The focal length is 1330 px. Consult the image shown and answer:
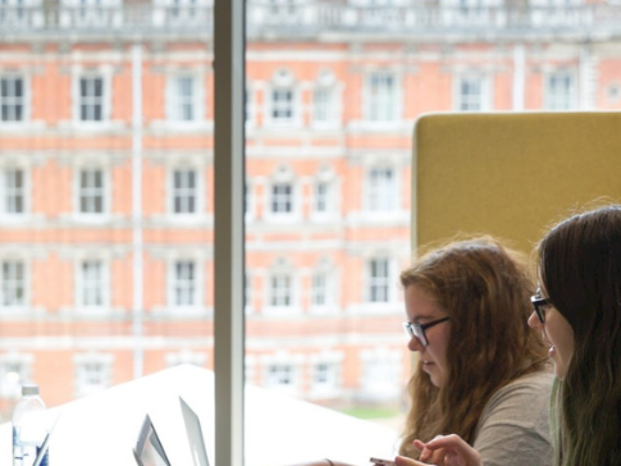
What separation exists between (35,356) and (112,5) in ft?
3.53

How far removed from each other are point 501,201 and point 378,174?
0.97m

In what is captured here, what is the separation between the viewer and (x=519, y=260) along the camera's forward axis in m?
2.27

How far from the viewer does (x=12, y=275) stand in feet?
13.0

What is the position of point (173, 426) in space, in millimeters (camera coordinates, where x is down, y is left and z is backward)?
(548, 384, -3721)

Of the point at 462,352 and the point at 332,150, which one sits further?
the point at 332,150

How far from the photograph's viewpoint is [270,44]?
3.79 m

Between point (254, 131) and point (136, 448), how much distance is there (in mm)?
2117

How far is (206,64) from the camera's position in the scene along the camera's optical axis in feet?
12.2

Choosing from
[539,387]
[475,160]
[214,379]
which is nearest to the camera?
[539,387]

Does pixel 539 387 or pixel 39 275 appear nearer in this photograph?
pixel 539 387

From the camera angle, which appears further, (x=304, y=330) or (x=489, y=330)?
(x=304, y=330)

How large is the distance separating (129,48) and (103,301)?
0.76 m

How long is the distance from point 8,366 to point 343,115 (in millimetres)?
1256

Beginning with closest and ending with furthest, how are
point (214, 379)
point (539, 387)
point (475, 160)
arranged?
1. point (539, 387)
2. point (475, 160)
3. point (214, 379)

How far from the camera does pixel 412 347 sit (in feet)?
7.47

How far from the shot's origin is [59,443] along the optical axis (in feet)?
10.9

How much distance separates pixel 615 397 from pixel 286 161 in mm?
2238

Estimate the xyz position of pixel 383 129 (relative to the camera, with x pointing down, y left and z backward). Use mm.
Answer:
(-296, -204, -3945)

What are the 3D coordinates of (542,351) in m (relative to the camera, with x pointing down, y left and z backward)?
(0.19, -0.36, -2.18)

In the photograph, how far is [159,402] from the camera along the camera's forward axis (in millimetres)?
3831

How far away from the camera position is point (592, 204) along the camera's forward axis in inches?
117

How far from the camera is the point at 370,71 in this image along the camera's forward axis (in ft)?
12.8
